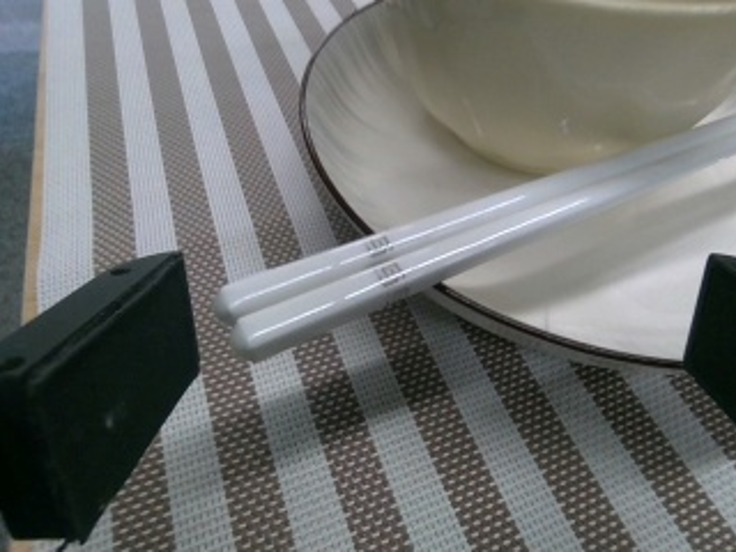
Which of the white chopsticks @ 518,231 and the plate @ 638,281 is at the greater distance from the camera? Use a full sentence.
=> Between the plate @ 638,281 and the white chopsticks @ 518,231, the one that lies farther from the camera is the plate.
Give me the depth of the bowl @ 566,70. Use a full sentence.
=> The distance between the camera and the bowl @ 566,70 comes out to 10.9 centimetres.
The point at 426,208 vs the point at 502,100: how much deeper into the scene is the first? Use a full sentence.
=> The depth gap between the point at 502,100 and the farther point at 426,208 is 2.9 centimetres.
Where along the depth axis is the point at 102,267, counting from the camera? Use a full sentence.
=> The point at 102,267 has a depth from the camera of 14.7 centimetres.
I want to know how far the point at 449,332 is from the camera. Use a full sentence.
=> From where the picture was taken, the point at 449,332 is about 13.5 centimetres away.
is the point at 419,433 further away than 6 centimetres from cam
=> yep
